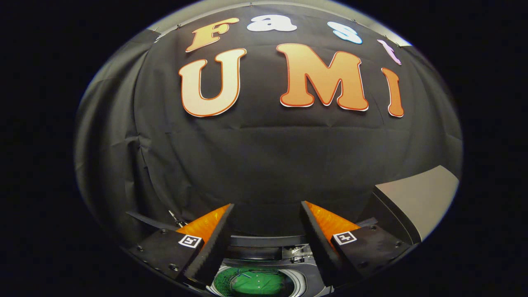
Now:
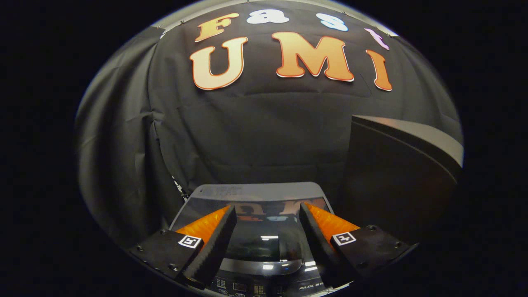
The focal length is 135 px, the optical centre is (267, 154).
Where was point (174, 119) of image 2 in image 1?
[162, 145]
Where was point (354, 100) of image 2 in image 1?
[366, 134]
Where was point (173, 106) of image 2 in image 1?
[161, 131]
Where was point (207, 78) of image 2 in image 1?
[197, 102]
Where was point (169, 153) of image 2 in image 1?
[160, 182]
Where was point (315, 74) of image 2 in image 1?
[326, 103]
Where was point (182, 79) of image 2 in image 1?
[170, 98]
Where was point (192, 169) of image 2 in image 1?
[185, 197]
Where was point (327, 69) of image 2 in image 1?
[340, 95]
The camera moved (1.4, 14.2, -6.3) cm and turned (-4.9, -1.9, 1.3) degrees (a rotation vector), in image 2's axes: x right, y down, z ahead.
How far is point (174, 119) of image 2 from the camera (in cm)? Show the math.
In image 1: (162, 145)
Lens distortion: too large to triangulate
Depth: about 60.8 cm
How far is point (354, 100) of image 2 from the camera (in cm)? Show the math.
In image 1: (366, 134)
Lens distortion: too large to triangulate
Depth: about 48.5 cm
